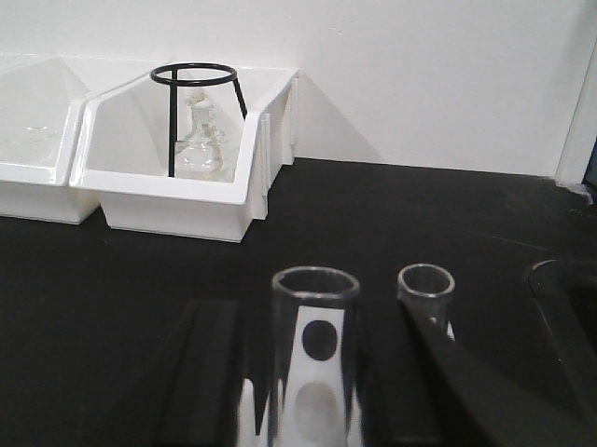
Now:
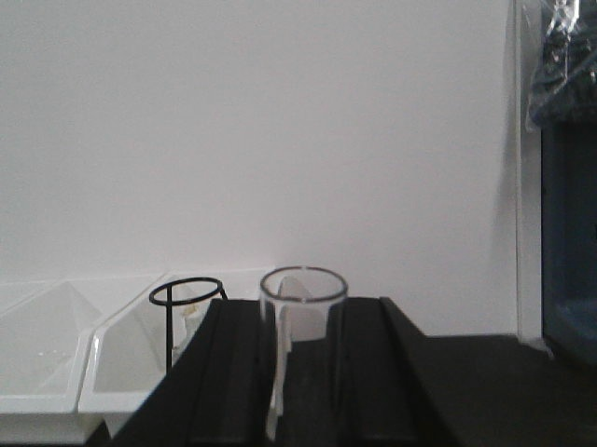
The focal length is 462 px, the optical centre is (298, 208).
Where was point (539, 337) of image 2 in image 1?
[579, 182]
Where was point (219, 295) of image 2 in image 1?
[232, 85]
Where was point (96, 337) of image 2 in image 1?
[89, 109]
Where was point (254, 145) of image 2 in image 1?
out of view
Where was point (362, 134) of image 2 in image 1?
out of view
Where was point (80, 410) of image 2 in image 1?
[72, 184]
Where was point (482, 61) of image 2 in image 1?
out of view
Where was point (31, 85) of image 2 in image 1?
out of view
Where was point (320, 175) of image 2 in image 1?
out of view
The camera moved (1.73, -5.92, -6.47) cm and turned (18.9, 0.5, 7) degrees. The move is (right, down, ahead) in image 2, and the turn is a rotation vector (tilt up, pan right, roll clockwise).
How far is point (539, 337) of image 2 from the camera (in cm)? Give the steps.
Match in image 1: (579, 182)
Lens distortion: small
Corrected for the turn = (579, 182) rotated by (-18.9, -0.5, -7) degrees = (584, 302)
Parallax in x = 584 - 539 = 45 px
Pixels from centre = 584 - 298 = 286 px
Depth = (focal length × move right - pixels from centre × move ahead) / parallax = (462 × 1.73 - 286 × (-6.47)) / 45 = (799.26 - (-1850.42)) / 45 = 2649.68 / 45 = 58.9 cm
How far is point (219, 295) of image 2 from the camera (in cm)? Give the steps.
Match in image 1: (232, 85)
Lens distortion: small
Corrected for the turn = (232, 85) rotated by (-18.9, -0.5, -7) degrees = (225, 249)
Parallax in y = 249 - 295 = -46 px
Pixels from centre = 249 - 208 = 41 px
Depth = (focal length × move down - pixels from centre × move ahead) / parallax = (462 × (-5.92) - 41 × (-6.47)) / (-46) = (-2735.04 - (-265.27)) / (-46) = -2469.77 / (-46) = 53.7 cm
